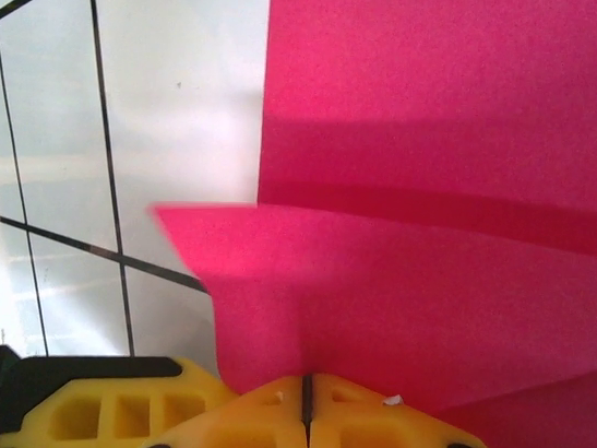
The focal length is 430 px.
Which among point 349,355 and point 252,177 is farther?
point 252,177

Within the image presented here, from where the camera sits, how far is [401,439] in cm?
6.7

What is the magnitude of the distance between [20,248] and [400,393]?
0.24 m

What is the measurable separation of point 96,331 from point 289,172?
0.14 m

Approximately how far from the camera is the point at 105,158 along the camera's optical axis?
155mm

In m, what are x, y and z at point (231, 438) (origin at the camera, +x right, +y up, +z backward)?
(-0.011, -0.035, -0.069)

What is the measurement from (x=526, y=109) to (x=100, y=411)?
104 mm

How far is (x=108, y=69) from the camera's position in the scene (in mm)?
144

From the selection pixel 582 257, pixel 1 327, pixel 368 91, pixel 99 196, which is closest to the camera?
pixel 582 257

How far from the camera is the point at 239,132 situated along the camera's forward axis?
108 mm

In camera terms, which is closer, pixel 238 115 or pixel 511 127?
pixel 511 127

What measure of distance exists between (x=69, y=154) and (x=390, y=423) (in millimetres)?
163

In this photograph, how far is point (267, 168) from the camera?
102 mm

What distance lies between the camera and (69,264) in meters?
0.20

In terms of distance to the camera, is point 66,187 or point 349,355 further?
point 66,187

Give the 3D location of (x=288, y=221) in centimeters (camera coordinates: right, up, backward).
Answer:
(-0.2, 0.1, -8.6)

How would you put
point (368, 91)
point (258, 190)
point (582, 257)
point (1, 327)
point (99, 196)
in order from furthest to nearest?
point (1, 327), point (99, 196), point (258, 190), point (368, 91), point (582, 257)

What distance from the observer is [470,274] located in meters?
0.07

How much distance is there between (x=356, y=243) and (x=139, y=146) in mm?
91

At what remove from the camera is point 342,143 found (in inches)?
3.39

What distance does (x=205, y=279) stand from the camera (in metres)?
0.10

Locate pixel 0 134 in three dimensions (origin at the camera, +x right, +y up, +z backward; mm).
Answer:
(-157, 47, -227)

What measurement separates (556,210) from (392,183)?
0.03m
